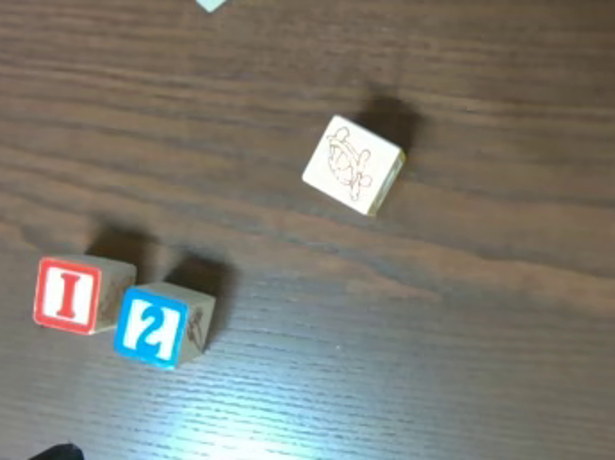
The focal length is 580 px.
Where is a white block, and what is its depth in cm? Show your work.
Location: (357, 161)
Opposite edges: (317, 146), (390, 185)
Span in pixels = √((390 - 317)² + (185 - 146)²) = 83 px
Physical span ≈ 3.3 cm
Distance = focal length × physical span / span in pixels = 580 × 3.3 / 83 = 23.1 cm
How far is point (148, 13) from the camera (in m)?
0.27
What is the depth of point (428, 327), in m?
0.26
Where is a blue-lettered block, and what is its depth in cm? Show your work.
Location: (166, 311)
Opposite edges: (121, 315), (206, 335)
Span in pixels = √((206 - 121)² + (335 - 315)²) = 87 px
Physical span ≈ 3.8 cm
Distance = focal length × physical span / span in pixels = 580 × 3.8 / 87 = 25.3 cm
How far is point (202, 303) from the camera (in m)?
0.26
